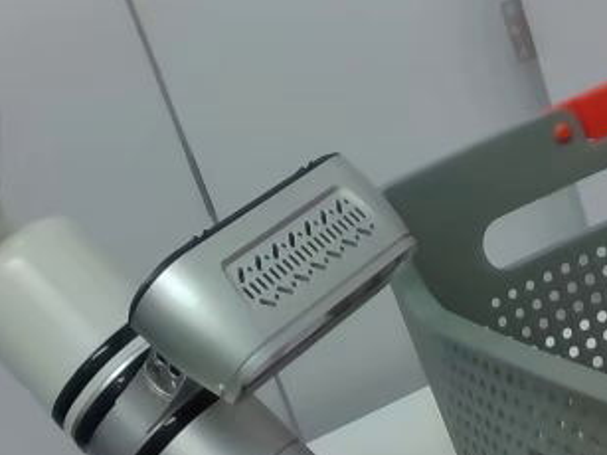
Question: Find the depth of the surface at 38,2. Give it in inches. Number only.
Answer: 30.1

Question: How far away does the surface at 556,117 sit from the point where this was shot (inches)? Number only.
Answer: 23.1

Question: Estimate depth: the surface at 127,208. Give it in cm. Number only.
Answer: 80.2

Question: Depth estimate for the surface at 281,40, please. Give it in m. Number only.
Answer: 0.812

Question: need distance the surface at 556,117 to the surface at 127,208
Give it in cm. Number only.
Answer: 32.3

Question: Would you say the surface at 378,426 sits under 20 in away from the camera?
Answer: no

